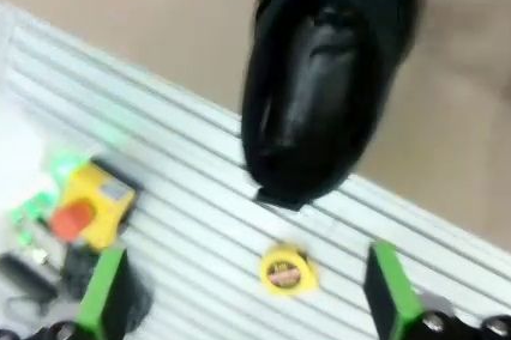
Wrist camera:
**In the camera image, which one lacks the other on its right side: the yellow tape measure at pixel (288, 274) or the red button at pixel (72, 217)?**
the yellow tape measure

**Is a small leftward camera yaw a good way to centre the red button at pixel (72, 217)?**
yes

